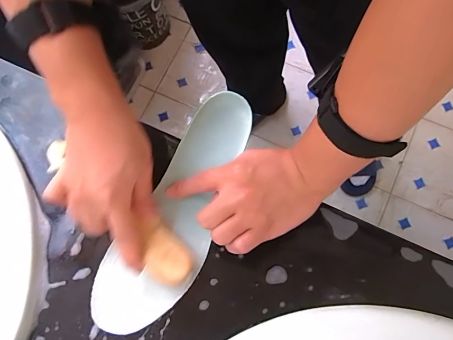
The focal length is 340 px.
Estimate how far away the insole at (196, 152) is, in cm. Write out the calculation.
Opposite edges: (249, 106), (102, 330)
Actual size ≈ 28.2 cm
Apparent size = √((249 − 102)² + (330 − 106)²) = 268 px
Distance = focal length × actual size / apparent size = 340 × 28.2 / 268 = 35.8 cm
